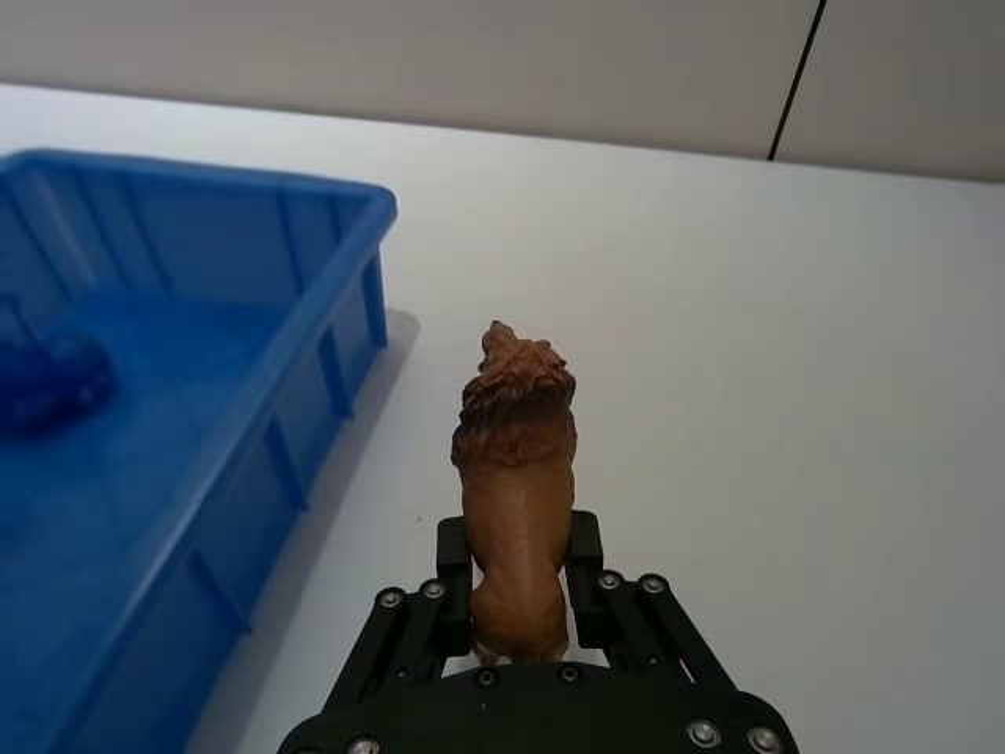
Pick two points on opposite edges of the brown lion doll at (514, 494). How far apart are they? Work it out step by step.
Physical span ≈ 2.9 cm
Edges: (462, 492), (573, 497)
Span in the image = √((573 − 462)² + (497 − 492)²) = 111 px
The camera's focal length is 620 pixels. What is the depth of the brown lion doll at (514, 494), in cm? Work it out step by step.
Depth = focal length × physical span ÷ span in the image = 620 × 2.9 ÷ 111 = 16.2 cm
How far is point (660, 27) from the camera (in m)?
0.434
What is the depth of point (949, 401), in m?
0.297
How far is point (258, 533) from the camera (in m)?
0.196
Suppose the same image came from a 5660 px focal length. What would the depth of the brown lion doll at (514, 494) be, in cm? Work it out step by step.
Depth = focal length × physical span ÷ span in the image = 5660 × 2.9 ÷ 111 = 147.9 cm
